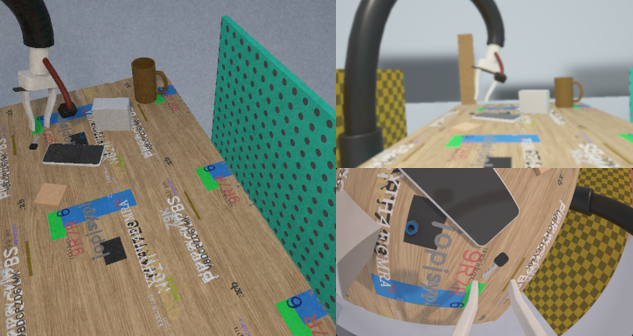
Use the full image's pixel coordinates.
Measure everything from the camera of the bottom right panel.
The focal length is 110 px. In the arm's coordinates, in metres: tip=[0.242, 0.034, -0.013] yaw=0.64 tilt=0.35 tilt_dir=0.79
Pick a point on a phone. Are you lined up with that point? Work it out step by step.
Phone: pixel (468, 198)
Where the gripper would land: (480, 263)
Offset right in the image ≈ -0.014 m
Offset up in the image ≈ 0.085 m
Image right, in the arm's axes = (cos(yaw), sin(yaw)) = (cos(0.64), sin(0.64)) = (0.802, 0.597)
Image up, in the arm's axes = (-sin(yaw), cos(yaw)) = (-0.597, 0.802)
Move = offset right * image right + offset up * image up = -0.014 * (0.802, 0.597) + 0.085 * (-0.597, 0.802) = (-0.062, 0.060) m
New position = tip + move = (0.242, 0.034) + (-0.062, 0.060) = (0.180, 0.094) m
Length of the move = sqrt((-0.062)^2 + 0.060^2) = 0.086 m
Lined up (within 0.02 m)? 0.086 >= 0.02, so no
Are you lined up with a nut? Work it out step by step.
Nut: pixel (409, 230)
Where the gripper would land: (480, 263)
Offset right in the image ≈ -0.079 m
Offset up in the image ≈ 0.063 m
Image right, in the arm's axes = (cos(yaw), sin(yaw)) = (cos(0.64), sin(0.64)) = (0.802, 0.597)
Image up, in the arm's axes = (-sin(yaw), cos(yaw)) = (-0.597, 0.802)
Move = offset right * image right + offset up * image up = -0.079 * (0.802, 0.597) + 0.063 * (-0.597, 0.802) = (-0.101, 0.003) m
New position = tip + move = (0.242, 0.034) + (-0.101, 0.003) = (0.141, 0.037) m
Length of the move = sqrt((-0.101)^2 + 0.003^2) = 0.101 m
Lined up (within 0.02 m)? 0.101 >= 0.02, so no
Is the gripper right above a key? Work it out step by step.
Key: pixel (498, 263)
Where the gripper would land: (480, 263)
Offset right in the image ≈ 0.026 m
Offset up in the image ≈ -0.004 m
Image right, in the arm's axes = (cos(yaw), sin(yaw)) = (cos(0.64), sin(0.64)) = (0.802, 0.597)
Image up, in the arm's axes = (-sin(yaw), cos(yaw)) = (-0.597, 0.802)
Move = offset right * image right + offset up * image up = 0.026 * (0.802, 0.597) + (-0.004) * (-0.597, 0.802) = (0.023, 0.012) m
New position = tip + move = (0.242, 0.034) + (0.023, 0.012) = (0.265, 0.046) m
Length of the move = sqrt(0.023^2 + 0.012^2) = 0.026 m
Lined up (within 0.02 m)? 0.026 >= 0.02, so no
